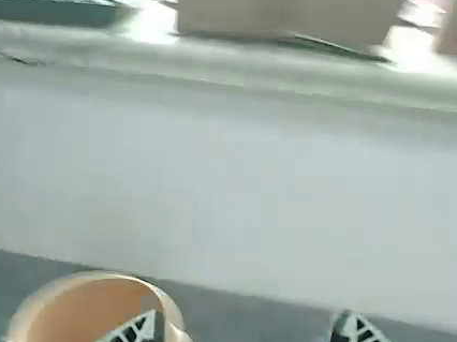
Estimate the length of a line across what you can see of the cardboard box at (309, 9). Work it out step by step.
True size ≈ 16.6 cm
Endpoints: (178, 9), (399, 9)
Size in the image = 399 - 178 = 221 px
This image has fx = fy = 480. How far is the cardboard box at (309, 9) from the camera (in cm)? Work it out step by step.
Depth = focal length × true size / size in the image = 480 × 16.6 / 221 = 36.1 cm
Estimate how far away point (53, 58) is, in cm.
42.8
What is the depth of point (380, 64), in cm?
36.0
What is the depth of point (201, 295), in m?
0.528
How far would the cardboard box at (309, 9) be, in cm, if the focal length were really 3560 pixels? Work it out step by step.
Depth = focal length × true size / size in the image = 3560 × 16.6 / 221 = 267.4 cm
